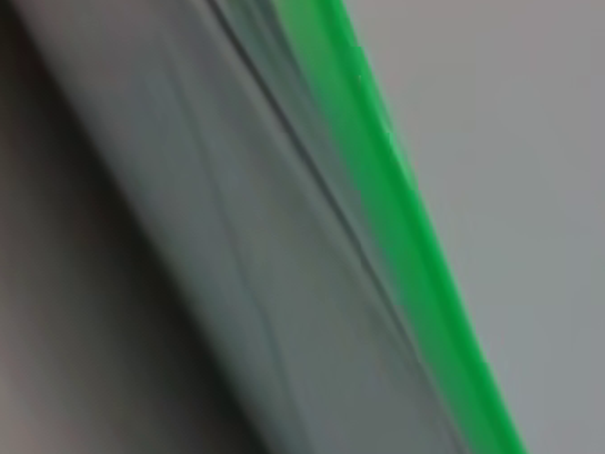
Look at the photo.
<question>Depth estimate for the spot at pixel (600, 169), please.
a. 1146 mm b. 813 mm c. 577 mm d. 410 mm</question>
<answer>d. 410 mm</answer>
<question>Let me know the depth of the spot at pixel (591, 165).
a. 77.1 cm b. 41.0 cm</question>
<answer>b. 41.0 cm</answer>
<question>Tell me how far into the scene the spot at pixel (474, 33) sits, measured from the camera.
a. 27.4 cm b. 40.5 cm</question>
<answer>b. 40.5 cm</answer>
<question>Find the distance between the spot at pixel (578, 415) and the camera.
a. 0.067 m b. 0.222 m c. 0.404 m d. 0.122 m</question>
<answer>c. 0.404 m</answer>
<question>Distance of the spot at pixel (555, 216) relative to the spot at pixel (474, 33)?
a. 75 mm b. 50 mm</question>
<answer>a. 75 mm</answer>
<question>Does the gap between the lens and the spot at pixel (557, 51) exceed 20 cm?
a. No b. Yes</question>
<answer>b. Yes</answer>
